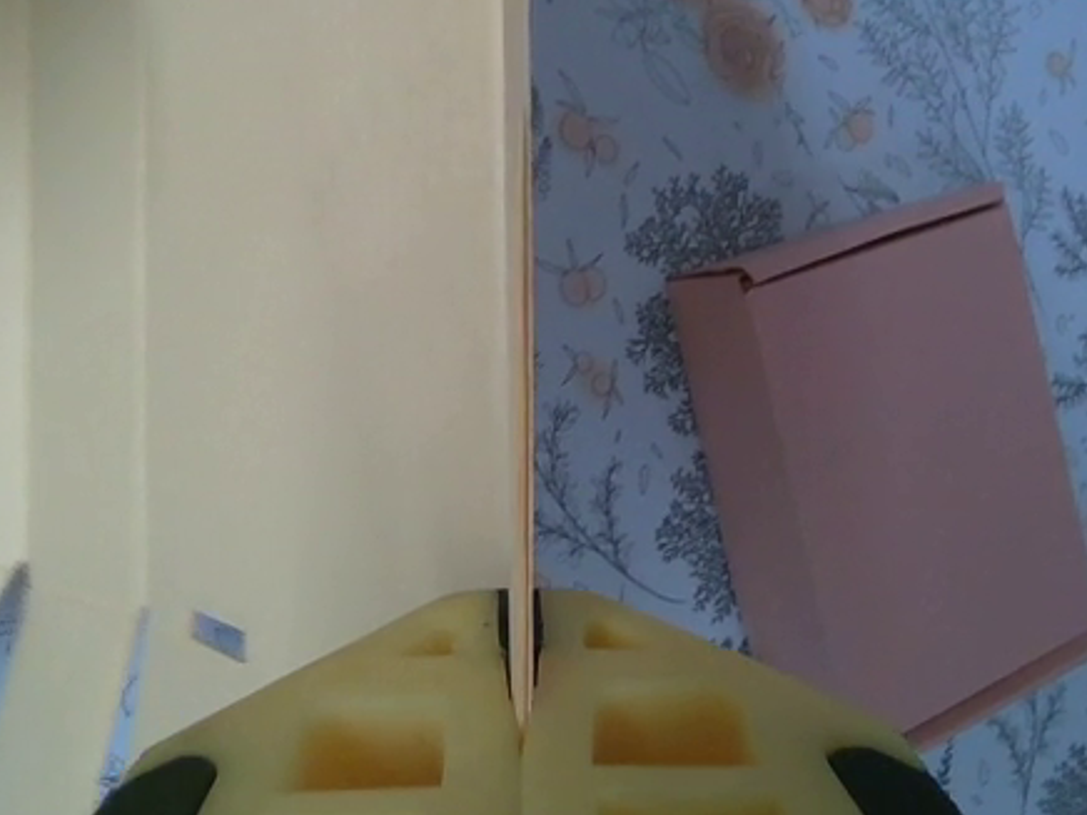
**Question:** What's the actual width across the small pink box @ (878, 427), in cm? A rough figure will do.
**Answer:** 11 cm.

